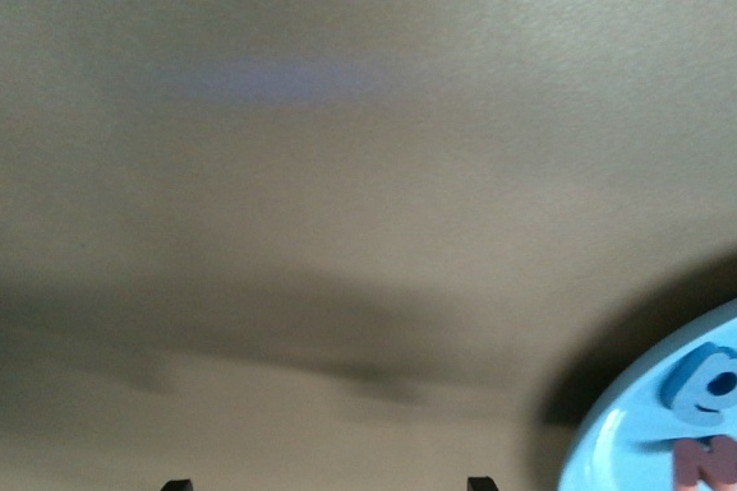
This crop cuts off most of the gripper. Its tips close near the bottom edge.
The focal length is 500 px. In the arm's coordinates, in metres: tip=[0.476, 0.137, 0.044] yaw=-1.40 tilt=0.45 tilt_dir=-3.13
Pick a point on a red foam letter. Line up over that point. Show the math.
Red foam letter: at (728, 462)
Spot straight below the gripper: (345, 391)
Offset right in the image ≈ 0.151 m
Offset up in the image ≈ -0.016 m
Image right, in the arm's axes = (cos(yaw), sin(yaw)) = (cos(-1.40), sin(-1.40)) = (0.170, -0.985)
Image up, in the arm's axes = (-sin(yaw), cos(yaw)) = (0.985, 0.170)
Move = offset right * image right + offset up * image up = 0.151 * (0.170, -0.985) + (-0.016) * (0.985, 0.170) = (0.010, -0.151) m
Target = tip + move = (0.476, 0.137) + (0.010, -0.151) = (0.486, -0.014) m
Distance to move = sqrt(0.010^2 + (-0.151)^2) = 0.151 m
Lined up before the move (within 0.02 m)? 0.151 >= 0.02, so no
